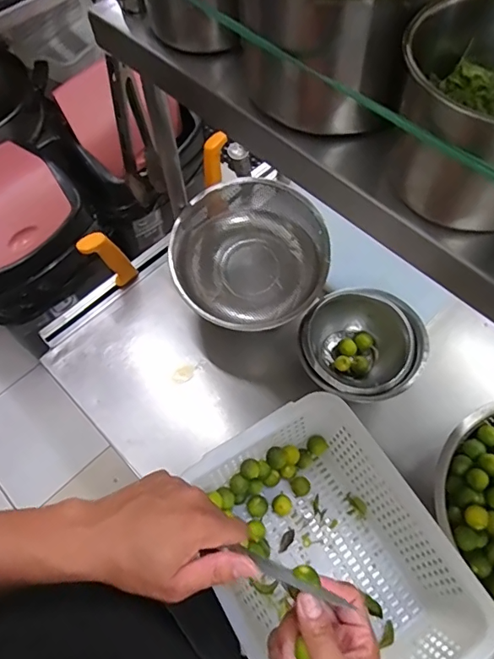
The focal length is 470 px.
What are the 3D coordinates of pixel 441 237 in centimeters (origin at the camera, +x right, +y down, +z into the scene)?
(14.3, -6.8, 34.8)

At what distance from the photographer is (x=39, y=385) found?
155.8 centimetres

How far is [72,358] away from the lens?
732 millimetres

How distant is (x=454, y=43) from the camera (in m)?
0.30

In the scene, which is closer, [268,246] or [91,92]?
[268,246]

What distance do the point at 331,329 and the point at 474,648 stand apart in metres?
0.41

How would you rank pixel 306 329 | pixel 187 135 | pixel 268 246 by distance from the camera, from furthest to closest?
pixel 187 135
pixel 268 246
pixel 306 329

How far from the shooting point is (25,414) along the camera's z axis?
1.53 metres

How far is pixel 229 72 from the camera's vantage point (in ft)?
1.35

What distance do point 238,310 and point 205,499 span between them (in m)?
0.36

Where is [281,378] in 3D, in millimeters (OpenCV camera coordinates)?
(59, 82, 798)

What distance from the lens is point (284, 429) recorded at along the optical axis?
0.59 meters

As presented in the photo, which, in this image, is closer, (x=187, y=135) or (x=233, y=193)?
(x=233, y=193)

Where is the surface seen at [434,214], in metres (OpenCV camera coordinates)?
(0.130, -0.080, 0.327)

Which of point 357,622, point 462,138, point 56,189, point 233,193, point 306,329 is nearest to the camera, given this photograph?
point 462,138

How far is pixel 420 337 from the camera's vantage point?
0.64m

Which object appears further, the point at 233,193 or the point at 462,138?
the point at 233,193

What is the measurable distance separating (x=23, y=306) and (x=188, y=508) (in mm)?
1050

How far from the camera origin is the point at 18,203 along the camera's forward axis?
1177 mm

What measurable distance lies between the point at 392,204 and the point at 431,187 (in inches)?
1.51

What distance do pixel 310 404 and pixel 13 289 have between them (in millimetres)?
933

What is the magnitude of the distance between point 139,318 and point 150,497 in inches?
16.14

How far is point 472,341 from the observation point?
2.476 feet
